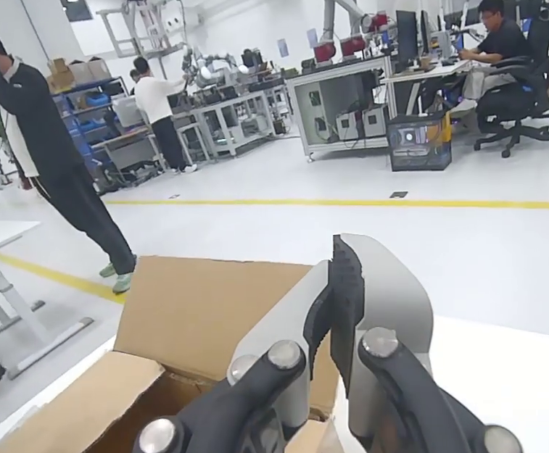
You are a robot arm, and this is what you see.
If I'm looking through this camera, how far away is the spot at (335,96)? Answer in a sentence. Relative to the camera, the spot at (335,96) sits at a depth of 3.82m.
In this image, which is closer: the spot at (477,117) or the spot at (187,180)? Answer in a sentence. From the camera's viewpoint, the closer of the spot at (477,117) and the spot at (187,180) is the spot at (477,117).
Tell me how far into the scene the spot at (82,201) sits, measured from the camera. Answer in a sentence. The range from the camera to the spot at (82,201) is 2.29m.
